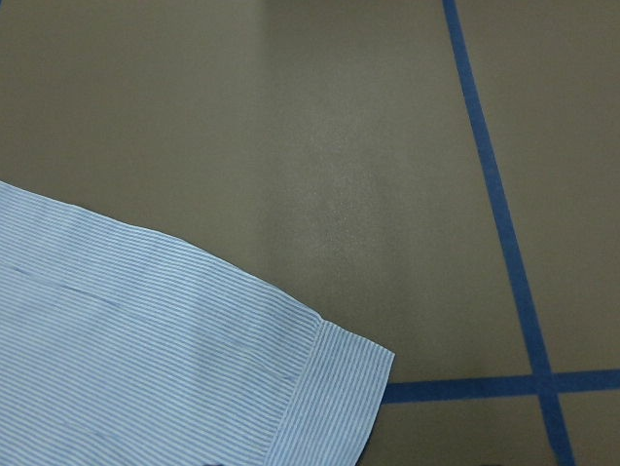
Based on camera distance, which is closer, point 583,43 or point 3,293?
point 3,293

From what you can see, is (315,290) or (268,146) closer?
(315,290)

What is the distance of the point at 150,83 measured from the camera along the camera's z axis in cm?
34.7

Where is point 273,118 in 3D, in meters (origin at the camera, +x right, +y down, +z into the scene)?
(-0.026, -0.082, 0.321)

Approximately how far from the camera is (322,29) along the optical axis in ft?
1.162

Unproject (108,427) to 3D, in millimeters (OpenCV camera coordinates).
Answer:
(-107, 103, 239)

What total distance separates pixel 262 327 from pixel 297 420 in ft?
0.174

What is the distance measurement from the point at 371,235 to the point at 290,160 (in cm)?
7.7

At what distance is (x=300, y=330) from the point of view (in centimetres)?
25.4

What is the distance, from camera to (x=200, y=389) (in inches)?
9.61

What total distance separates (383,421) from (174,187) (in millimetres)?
196

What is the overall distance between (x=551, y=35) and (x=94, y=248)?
1.161 ft

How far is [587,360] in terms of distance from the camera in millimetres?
235

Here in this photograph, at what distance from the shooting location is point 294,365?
0.804 ft

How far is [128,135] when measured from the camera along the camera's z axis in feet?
1.073

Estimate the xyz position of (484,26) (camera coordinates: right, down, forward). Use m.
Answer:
(0.132, -0.156, 0.339)

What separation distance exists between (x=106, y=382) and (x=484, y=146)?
0.270 m

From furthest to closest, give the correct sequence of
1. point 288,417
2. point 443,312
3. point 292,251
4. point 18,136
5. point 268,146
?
point 18,136 > point 268,146 > point 292,251 > point 443,312 > point 288,417

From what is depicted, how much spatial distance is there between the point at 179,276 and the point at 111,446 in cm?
9.7

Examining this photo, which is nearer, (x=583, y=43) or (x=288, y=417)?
(x=288, y=417)

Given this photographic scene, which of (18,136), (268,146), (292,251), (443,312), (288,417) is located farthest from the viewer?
(18,136)

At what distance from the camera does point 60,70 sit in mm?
363

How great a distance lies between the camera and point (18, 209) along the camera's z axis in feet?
1.006
